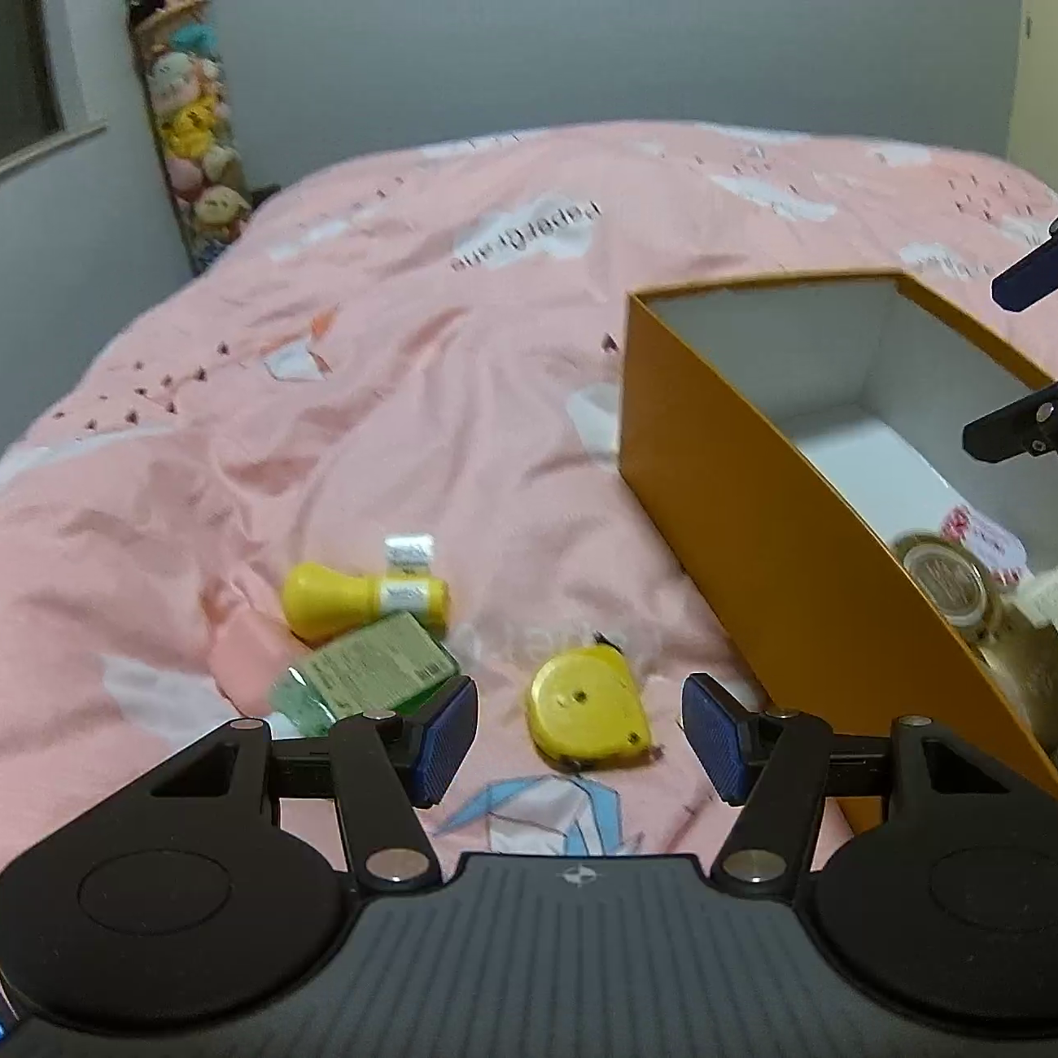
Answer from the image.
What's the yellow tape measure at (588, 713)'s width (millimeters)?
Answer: roughly 51 millimeters
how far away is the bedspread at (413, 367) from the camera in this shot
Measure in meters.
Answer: roughly 0.409 meters
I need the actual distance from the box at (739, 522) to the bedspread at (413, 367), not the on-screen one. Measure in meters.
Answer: roughly 0.270 meters
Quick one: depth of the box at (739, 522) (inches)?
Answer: roughly 9.8 inches
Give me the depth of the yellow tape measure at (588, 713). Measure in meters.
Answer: roughly 0.254 meters
